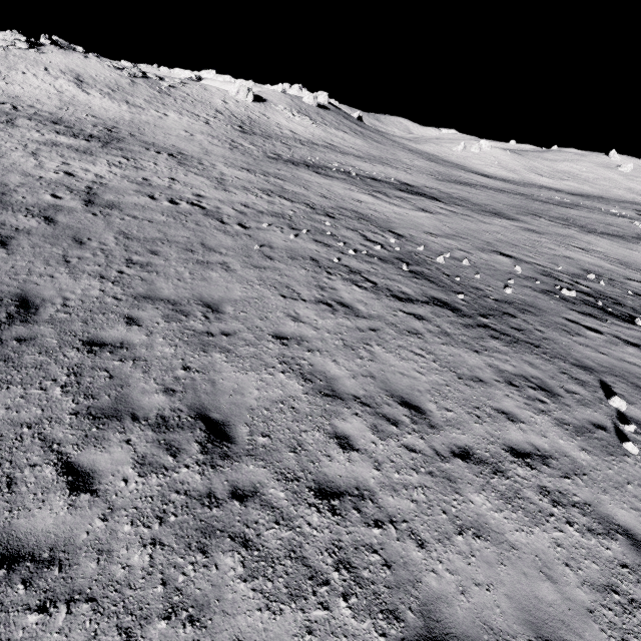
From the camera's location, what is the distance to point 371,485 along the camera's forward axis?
5379 mm

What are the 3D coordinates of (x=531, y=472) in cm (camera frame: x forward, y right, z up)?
(615, 405, -291)

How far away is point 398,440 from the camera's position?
625 cm

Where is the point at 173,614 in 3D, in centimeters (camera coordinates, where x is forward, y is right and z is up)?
(362, -166, -332)

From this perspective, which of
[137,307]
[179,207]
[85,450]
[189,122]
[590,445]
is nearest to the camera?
[85,450]

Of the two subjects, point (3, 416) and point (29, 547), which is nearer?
point (29, 547)

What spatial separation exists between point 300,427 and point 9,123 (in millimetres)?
31289

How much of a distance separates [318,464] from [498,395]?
5044 mm

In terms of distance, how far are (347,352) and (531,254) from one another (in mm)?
17553

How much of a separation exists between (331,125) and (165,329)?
6499 cm

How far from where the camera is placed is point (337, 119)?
67.9 m

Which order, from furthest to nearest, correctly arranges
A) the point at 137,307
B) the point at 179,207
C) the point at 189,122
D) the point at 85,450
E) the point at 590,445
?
1. the point at 189,122
2. the point at 179,207
3. the point at 137,307
4. the point at 590,445
5. the point at 85,450

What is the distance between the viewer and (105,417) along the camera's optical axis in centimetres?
552

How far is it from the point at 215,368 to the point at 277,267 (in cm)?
564

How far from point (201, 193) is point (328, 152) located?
30.8m

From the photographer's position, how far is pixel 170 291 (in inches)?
363

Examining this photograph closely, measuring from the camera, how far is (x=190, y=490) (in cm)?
478

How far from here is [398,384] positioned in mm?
7602

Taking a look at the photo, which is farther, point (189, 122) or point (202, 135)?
point (189, 122)

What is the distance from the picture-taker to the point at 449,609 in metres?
4.15

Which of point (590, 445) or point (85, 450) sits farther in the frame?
point (590, 445)

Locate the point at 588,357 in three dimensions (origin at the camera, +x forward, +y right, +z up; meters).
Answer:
(10.28, 8.59, -1.17)

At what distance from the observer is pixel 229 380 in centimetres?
679
